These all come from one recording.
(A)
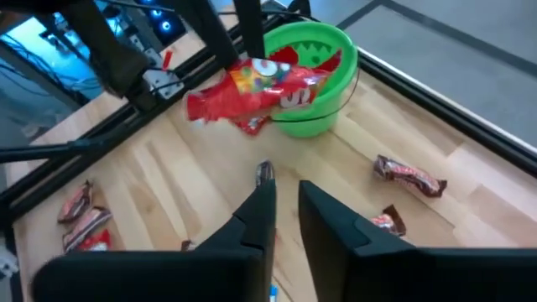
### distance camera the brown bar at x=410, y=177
38.3 centimetres

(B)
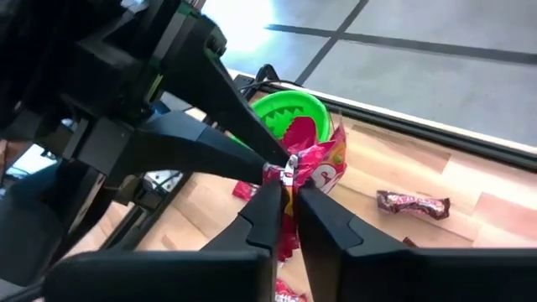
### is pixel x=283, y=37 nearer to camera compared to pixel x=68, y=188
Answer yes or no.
no

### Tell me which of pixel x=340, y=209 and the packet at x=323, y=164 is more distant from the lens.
the packet at x=323, y=164

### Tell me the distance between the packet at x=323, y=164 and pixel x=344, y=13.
233.3 centimetres

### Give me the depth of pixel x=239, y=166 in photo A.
48.6 centimetres

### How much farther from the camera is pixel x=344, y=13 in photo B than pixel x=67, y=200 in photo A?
159.4 centimetres

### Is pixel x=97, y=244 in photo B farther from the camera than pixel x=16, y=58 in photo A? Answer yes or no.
no

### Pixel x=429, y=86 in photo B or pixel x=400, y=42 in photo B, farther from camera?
pixel x=400, y=42 in photo B

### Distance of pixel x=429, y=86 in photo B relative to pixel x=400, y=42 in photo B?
41.9 centimetres

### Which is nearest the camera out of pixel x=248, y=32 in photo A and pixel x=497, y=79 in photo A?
pixel x=248, y=32 in photo A

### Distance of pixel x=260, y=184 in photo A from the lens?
44.4 centimetres

